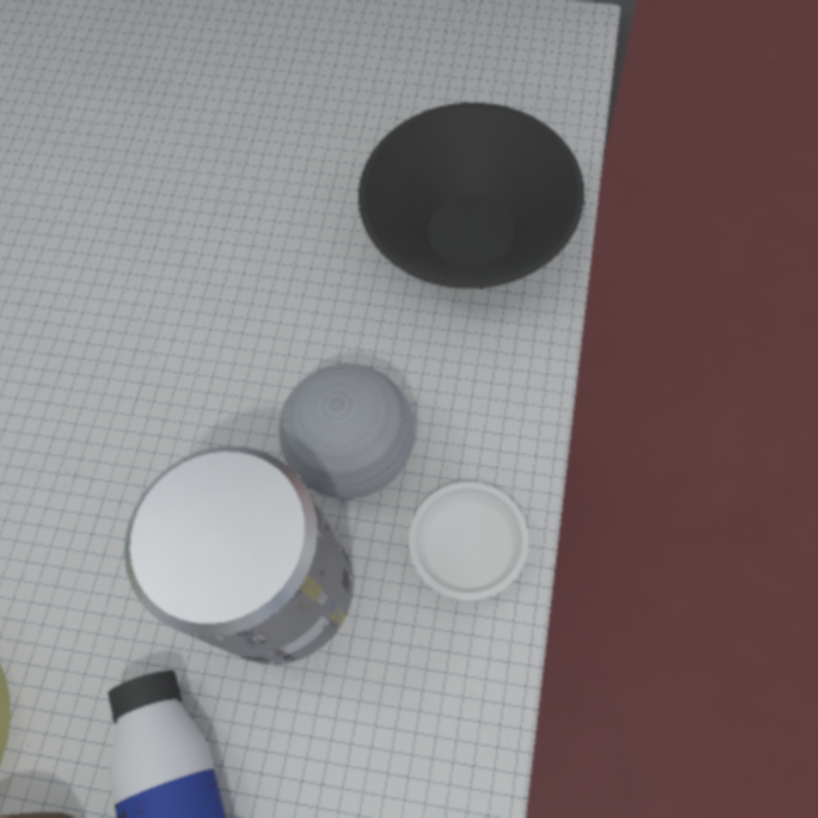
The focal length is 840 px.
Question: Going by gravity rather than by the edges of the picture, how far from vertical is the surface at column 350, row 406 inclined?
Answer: 80°

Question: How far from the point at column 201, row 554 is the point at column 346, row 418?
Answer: 0.10 meters

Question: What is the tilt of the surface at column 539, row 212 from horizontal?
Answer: 48°

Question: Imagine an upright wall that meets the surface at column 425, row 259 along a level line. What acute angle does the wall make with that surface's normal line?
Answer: 48°

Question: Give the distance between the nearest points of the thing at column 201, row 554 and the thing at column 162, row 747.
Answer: 0.02 meters

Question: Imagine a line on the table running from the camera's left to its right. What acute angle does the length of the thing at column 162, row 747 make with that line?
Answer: 70°

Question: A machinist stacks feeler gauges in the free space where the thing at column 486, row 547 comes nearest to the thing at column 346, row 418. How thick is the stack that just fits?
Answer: 0.02 meters

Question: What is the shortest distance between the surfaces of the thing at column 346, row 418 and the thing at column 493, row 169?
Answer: 0.05 meters

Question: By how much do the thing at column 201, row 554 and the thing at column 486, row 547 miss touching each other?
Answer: 0.03 meters

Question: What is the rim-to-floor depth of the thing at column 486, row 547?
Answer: 0.01 meters

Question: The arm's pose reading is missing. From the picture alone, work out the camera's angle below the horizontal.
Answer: 67°

